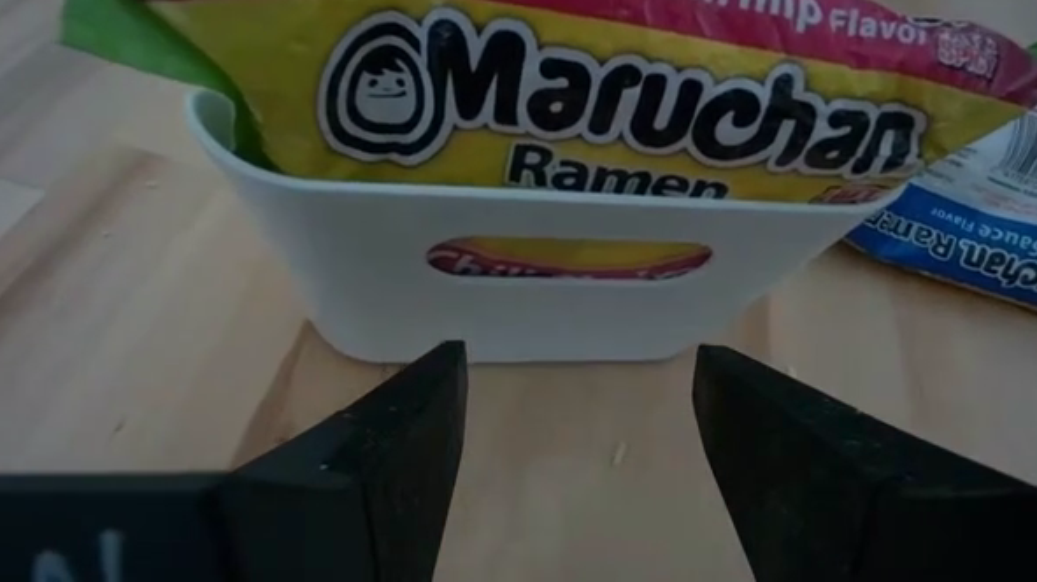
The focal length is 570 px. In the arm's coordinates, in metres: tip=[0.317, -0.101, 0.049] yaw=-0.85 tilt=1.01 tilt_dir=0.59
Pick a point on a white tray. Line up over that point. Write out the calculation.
White tray: at (546, 293)
Going straight down, the gripper lands at: (533, 466)
Gap right in the image ≈ -0.007 m (measured in the arm's xy plane; from this camera angle, the point appears right of the landing spot)
Gap up in the image ≈ 0.019 m
Image right, in the arm's axes = (cos(yaw), sin(yaw)) = (cos(-0.85), sin(-0.85)) = (0.660, -0.751)
Image up, in the arm's axes = (-sin(yaw), cos(yaw)) = (0.751, 0.660)
Move = gap right × image right + gap up × image up = -0.007 × (0.660, -0.751) + 0.019 × (0.751, 0.660) = (0.010, 0.018) m
New position = tip + move = (0.317, -0.101) + (0.010, 0.018) = (0.327, -0.083) m
Distance to move = √(0.010² + 0.018²) = 0.021 m
Lined up already (within 0.02 m)? 0.021 ≥ 0.02, so no
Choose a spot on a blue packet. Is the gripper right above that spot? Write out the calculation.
Blue packet: at (1004, 214)
Going straight down, the gripper lands at: (533, 466)
Gap right in the image ≈ 0.160 m
Gap up in the image ≈ 0.082 m
Image right, in the arm's axes = (cos(yaw), sin(yaw)) = (cos(-0.85), sin(-0.85)) = (0.660, -0.751)
Image up, in the arm's axes = (-sin(yaw), cos(yaw)) = (0.751, 0.660)
Move = gap right × image right + gap up × image up = 0.160 × (0.660, -0.751) + 0.082 × (0.751, 0.660) = (0.167, -0.066) m
New position = tip + move = (0.317, -0.101) + (0.167, -0.066) = (0.484, -0.167) m
Distance to move = √(0.167² + (-0.066)²) = 0.180 m
Lined up (within 0.02 m)? 0.180 ≥ 0.02, so no
